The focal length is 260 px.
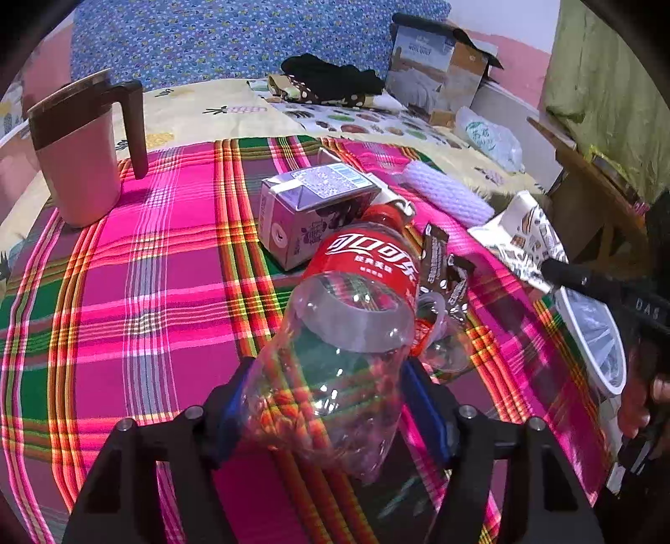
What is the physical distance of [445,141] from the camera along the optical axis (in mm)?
801

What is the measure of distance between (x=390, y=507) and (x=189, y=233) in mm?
217

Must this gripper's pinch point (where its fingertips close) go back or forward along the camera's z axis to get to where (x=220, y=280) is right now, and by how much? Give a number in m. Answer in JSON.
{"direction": "forward", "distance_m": 0.021}

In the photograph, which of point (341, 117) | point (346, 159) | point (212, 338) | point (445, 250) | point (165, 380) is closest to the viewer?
point (165, 380)

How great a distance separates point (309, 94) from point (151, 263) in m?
0.900

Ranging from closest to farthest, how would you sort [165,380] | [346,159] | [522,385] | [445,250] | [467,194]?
[165,380] < [522,385] < [445,250] < [467,194] < [346,159]

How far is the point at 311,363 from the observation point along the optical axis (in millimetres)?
89

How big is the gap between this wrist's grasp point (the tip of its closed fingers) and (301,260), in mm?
71

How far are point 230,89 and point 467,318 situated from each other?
112.7 cm

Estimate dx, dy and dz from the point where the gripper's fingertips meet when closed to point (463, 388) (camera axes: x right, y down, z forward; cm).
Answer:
(8.5, 2.6, 1.3)

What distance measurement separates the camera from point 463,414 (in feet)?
0.229

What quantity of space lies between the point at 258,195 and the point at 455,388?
0.216m

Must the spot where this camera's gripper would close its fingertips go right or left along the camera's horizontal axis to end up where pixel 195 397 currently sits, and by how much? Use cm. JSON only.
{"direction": "left", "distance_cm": 6.8}

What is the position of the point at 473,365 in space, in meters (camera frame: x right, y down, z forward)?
(0.098, 0.049, 0.156)

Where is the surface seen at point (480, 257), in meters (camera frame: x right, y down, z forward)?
(0.153, -0.038, 0.233)

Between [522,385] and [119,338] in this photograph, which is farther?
[522,385]

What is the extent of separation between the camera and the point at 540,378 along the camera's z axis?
160mm

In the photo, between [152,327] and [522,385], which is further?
[522,385]

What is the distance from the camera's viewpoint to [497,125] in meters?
0.786

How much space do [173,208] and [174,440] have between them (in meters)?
0.190

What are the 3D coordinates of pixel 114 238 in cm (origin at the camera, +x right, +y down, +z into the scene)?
(-17.5, -4.5, 14.7)

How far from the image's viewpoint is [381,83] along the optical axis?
31.73 inches

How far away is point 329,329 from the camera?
0.094 m

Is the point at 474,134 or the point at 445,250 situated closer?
the point at 445,250

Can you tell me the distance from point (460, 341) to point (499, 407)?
0.190 ft

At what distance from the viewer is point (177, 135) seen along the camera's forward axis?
42.5 centimetres

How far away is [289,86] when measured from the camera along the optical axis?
0.714 m
